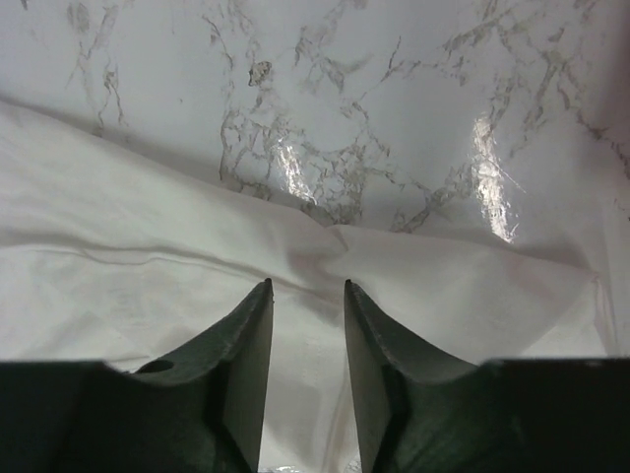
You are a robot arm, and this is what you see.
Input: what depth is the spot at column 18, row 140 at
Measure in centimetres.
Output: I'd say 21.3 cm.
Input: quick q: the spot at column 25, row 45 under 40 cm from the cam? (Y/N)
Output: Y
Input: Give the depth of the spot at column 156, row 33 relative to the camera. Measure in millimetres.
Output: Depth: 174 mm.
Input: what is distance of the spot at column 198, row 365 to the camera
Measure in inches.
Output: The spot at column 198, row 365 sits about 2.9 in away.
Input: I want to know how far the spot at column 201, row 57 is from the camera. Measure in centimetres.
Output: Approximately 17.2 cm.
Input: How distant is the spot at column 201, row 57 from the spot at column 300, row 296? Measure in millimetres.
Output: That's roughly 118 mm.
